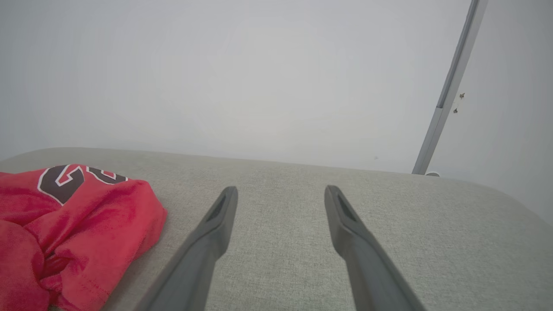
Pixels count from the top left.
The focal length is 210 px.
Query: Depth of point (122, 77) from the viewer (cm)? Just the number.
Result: 55.2
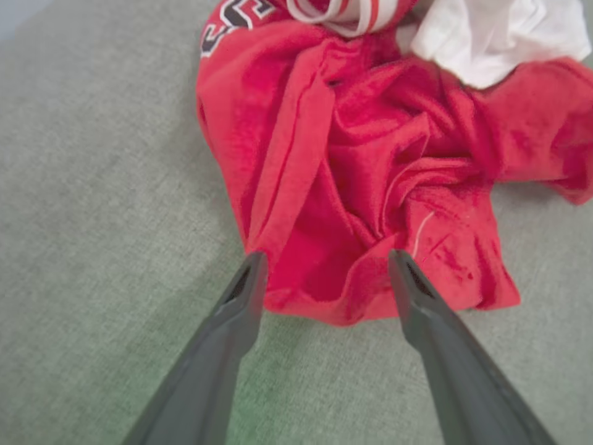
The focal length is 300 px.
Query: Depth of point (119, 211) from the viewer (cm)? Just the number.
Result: 15.7
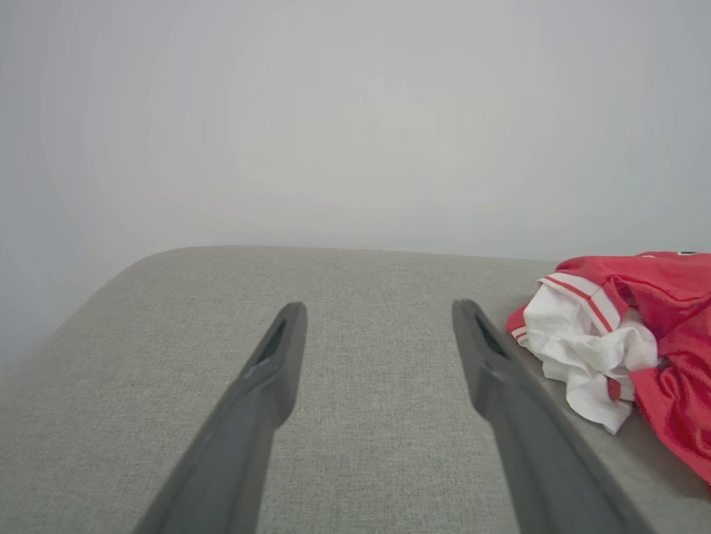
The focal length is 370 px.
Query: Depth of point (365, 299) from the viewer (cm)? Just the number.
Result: 39.0
